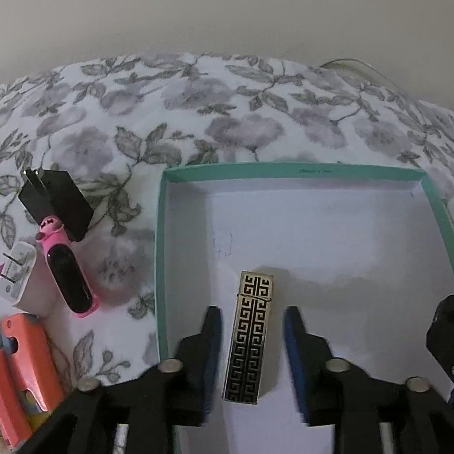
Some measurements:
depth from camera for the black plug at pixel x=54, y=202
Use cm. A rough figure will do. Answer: About 14 cm from the camera.
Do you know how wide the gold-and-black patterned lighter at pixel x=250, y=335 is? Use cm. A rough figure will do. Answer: My estimate is 2 cm.
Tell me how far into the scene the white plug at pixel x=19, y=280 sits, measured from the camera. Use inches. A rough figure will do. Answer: The white plug at pixel x=19, y=280 sits about 5 in away.
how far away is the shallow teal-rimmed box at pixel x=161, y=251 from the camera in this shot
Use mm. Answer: Somewhere near 163 mm.
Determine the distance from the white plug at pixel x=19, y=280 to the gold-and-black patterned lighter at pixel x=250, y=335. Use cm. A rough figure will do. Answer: Roughly 15 cm.
